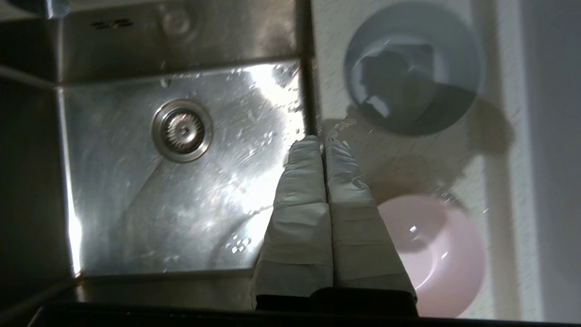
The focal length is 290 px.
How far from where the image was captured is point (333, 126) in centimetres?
30.6

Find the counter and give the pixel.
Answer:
(331, 54)

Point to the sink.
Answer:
(181, 182)

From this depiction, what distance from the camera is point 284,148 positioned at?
20.09 inches

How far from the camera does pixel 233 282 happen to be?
50.4 cm
